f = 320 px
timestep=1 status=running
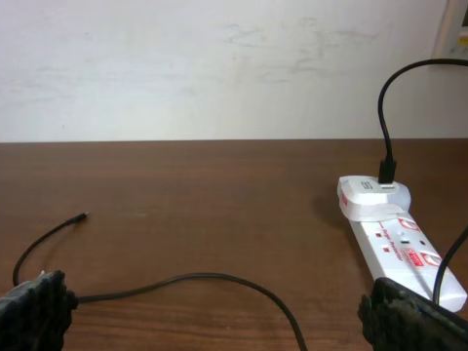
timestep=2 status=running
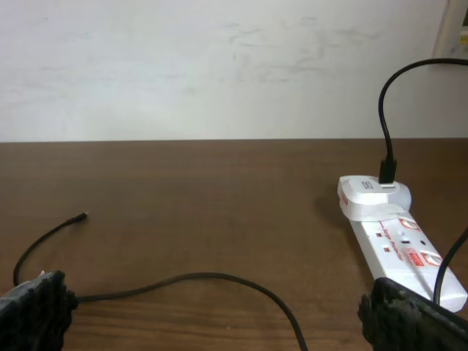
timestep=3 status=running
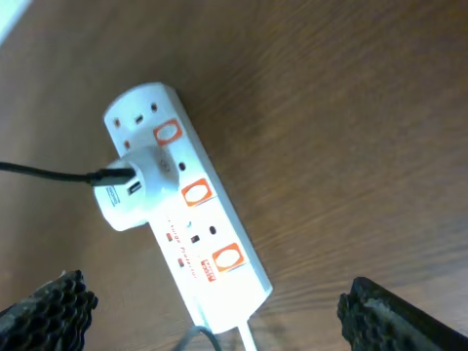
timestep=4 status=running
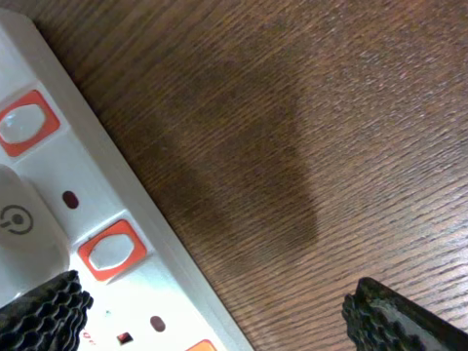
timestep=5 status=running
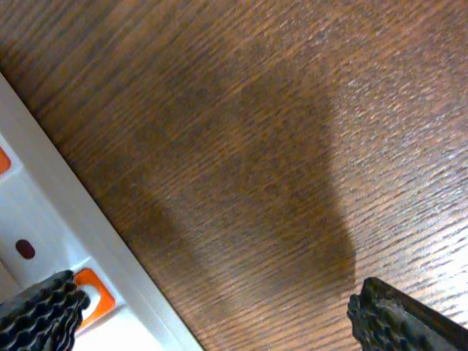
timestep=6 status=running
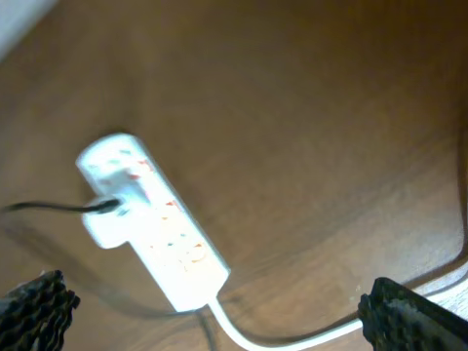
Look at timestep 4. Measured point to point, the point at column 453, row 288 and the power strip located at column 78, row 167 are 138 mm apart.
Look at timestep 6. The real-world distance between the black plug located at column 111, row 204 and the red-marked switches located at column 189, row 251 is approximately 93 mm.
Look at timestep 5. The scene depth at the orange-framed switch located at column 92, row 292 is 98 mm.
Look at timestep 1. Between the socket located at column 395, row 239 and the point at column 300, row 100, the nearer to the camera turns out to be the socket located at column 395, row 239.
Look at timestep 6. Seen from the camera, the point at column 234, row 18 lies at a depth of 343 mm.
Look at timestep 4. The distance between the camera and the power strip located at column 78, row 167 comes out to 108 mm.
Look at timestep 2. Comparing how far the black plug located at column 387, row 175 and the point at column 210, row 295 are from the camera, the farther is the black plug located at column 387, row 175.
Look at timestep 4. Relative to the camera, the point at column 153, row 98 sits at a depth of 119 mm.
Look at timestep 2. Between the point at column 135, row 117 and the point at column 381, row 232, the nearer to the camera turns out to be the point at column 381, row 232.
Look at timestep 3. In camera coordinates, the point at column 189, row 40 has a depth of 271 mm.
